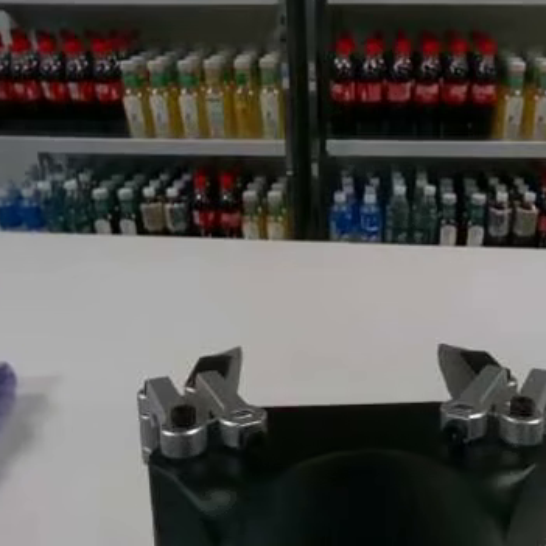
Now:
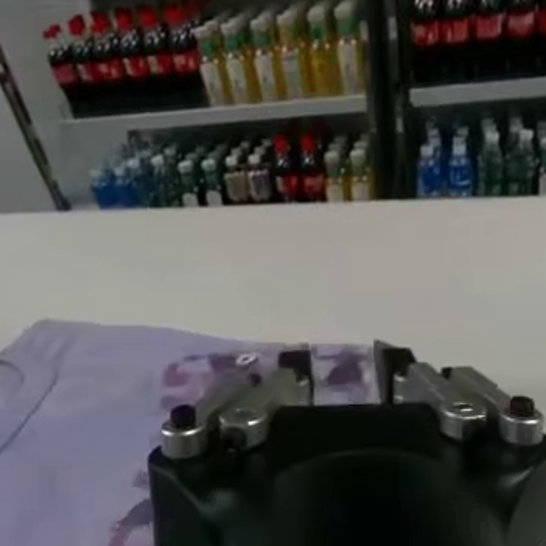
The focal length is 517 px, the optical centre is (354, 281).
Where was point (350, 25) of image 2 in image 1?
[273, 76]
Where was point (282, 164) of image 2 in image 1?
[200, 198]
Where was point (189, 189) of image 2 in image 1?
[101, 215]
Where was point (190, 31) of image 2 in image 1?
[115, 63]
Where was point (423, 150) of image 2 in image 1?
[337, 196]
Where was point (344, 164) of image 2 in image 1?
[261, 203]
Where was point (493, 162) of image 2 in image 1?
[401, 212]
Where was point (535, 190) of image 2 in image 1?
[437, 240]
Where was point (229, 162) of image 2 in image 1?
[146, 193]
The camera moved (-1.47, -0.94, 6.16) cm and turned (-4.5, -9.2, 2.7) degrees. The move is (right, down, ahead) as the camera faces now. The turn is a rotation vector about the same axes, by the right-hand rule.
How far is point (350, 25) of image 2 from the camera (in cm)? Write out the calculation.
In image 1: (273, 76)
Lens distortion: small
Corrected for the turn = (273, 76) rotated by (4.5, 9.2, -2.7) degrees = (345, 33)
Parallax in y = 33 - 25 = 8 px, too small to triangulate
Depth by eye ≈ 121.5 cm
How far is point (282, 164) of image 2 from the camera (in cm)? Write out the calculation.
In image 1: (200, 198)
Lens distortion: small
Corrected for the turn = (200, 198) rotated by (4.5, 9.2, -2.7) degrees = (281, 165)
Parallax in x = 281 - 282 = -1 px, too small to triangulate
Depth by eye ≈ 139.4 cm
